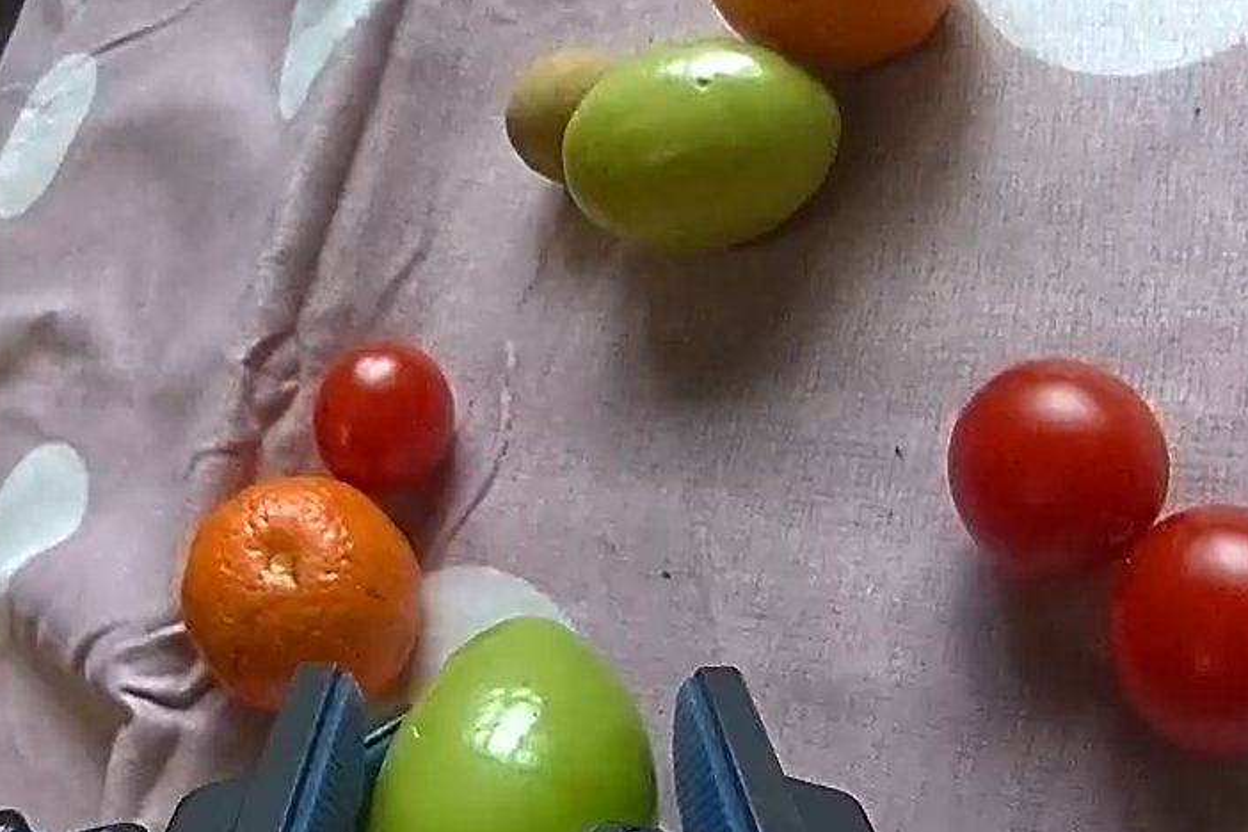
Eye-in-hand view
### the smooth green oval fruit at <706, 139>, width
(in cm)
4.4cm

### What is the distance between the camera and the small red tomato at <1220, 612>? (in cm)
10.0cm

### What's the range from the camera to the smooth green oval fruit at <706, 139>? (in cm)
16.1cm

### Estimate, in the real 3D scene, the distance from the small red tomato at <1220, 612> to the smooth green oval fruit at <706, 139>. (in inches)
3.9in

